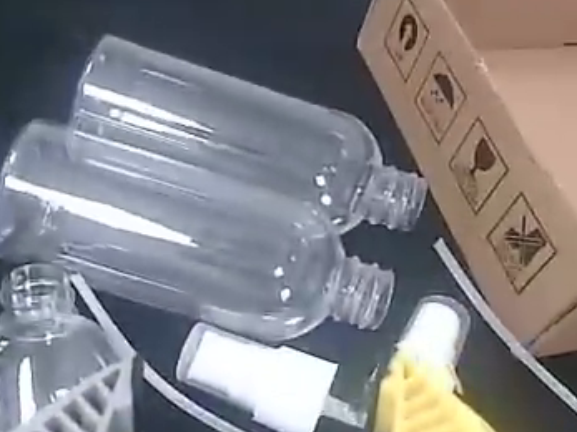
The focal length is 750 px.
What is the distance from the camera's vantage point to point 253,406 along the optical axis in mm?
200

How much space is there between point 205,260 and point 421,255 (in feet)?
0.291

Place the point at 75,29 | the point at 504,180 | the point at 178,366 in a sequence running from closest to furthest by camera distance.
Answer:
the point at 178,366 → the point at 504,180 → the point at 75,29

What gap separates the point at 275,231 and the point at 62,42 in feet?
0.467

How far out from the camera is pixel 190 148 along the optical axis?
9.27 inches

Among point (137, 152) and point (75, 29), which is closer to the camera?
point (137, 152)

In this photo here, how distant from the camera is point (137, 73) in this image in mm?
237

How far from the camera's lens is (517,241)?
0.799ft

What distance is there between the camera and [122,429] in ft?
0.370

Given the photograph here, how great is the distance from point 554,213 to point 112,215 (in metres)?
0.128

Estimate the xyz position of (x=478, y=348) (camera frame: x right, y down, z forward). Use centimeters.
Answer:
(6.1, 4.3, 24.9)

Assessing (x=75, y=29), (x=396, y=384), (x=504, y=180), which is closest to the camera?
(x=396, y=384)

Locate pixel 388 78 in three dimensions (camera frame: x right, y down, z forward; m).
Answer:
(0.039, -0.054, 0.309)

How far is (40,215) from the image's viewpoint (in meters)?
0.209

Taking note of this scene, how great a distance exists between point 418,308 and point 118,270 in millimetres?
98

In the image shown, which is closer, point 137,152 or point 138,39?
point 137,152

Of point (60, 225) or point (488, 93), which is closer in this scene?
point (60, 225)

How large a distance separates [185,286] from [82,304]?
0.101 ft

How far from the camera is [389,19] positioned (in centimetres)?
30.2

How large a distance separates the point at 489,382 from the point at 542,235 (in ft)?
0.161

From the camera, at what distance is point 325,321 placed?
9.30 inches

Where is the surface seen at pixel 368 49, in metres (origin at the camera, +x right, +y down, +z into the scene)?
(0.032, -0.068, 0.320)

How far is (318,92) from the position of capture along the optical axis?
0.319m
